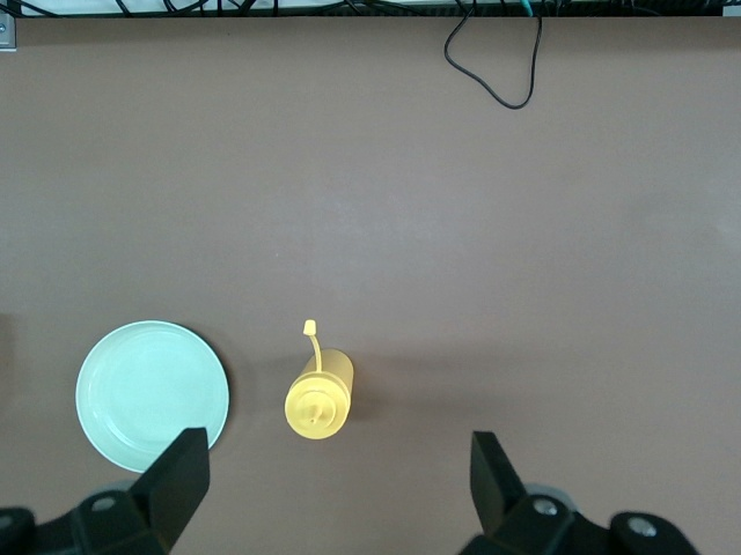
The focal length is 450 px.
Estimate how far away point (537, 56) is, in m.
0.59
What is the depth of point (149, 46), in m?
0.60
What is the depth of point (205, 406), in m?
0.59
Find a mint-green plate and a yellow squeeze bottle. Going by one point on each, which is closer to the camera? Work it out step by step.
Mint-green plate: pixel (152, 396), depth ~ 59.0 cm
Yellow squeeze bottle: pixel (318, 400), depth ~ 42.4 cm
Depths: 42.4 < 59.0
Closer: yellow squeeze bottle
